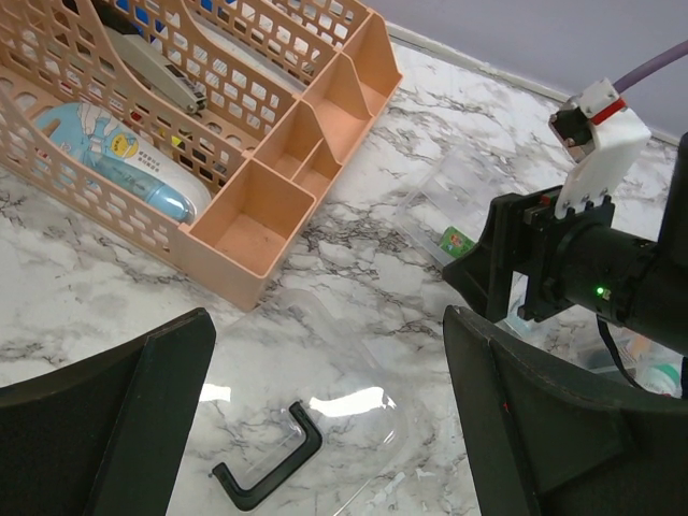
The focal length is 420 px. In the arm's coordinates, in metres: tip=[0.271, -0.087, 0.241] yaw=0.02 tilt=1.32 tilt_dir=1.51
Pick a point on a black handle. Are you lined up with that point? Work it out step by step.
Black handle: pixel (247, 499)
Going straight down, the gripper lands at: (255, 398)
Offset right in the image ≈ -0.002 m
Offset up in the image ≈ -0.072 m
Image right, in the arm's axes = (cos(yaw), sin(yaw)) = (cos(0.02), sin(0.02)) = (1.000, 0.020)
Image up, in the arm's axes = (-sin(yaw), cos(yaw)) = (-0.020, 1.000)
Move = offset right × image right + offset up × image up = -0.002 × (1.000, 0.020) + (-0.072) × (-0.020, 1.000) = (-0.001, -0.072) m
New position = tip + move = (0.271, -0.087) + (-0.001, -0.072) = (0.270, -0.159) m
Distance to move = √((-0.001)² + (-0.072)²) = 0.072 m
Lined up (within 0.02 m)? 0.072 ≥ 0.02, so no
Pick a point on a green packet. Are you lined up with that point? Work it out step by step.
Green packet: pixel (455, 242)
Going straight down, the gripper lands at: (255, 398)
Offset right in the image ≈ 0.190 m
Offset up in the image ≈ 0.160 m
Image right, in the arm's axes = (cos(yaw), sin(yaw)) = (cos(0.02), sin(0.02)) = (1.000, 0.020)
Image up, in the arm's axes = (-sin(yaw), cos(yaw)) = (-0.020, 1.000)
Move = offset right × image right + offset up × image up = 0.190 × (1.000, 0.020) + 0.160 × (-0.020, 1.000) = (0.187, 0.164) m
New position = tip + move = (0.271, -0.087) + (0.187, 0.164) = (0.458, 0.077) m
Distance to move = √(0.187² + 0.164²) = 0.249 m
Lined up (within 0.02 m)? 0.249 ≥ 0.02, so no
